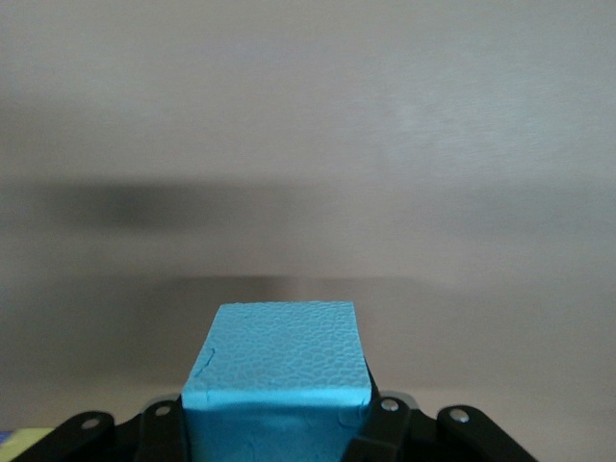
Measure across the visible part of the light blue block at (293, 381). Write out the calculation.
Actual size ≈ 5.6 cm
Edges: (188, 381), (370, 381)
Apparent size = 370 − 188 = 182 px
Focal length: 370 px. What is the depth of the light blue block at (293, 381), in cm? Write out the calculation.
Depth = focal length × actual size ÷ apparent size = 370 × 5.6 ÷ 182 = 11.4 cm
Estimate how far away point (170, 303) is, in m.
0.239
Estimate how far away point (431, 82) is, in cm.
21.3
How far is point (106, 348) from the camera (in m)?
0.244
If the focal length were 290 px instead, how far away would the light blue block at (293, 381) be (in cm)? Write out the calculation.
Depth = focal length × actual size ÷ apparent size = 290 × 5.6 ÷ 182 = 8.9 cm
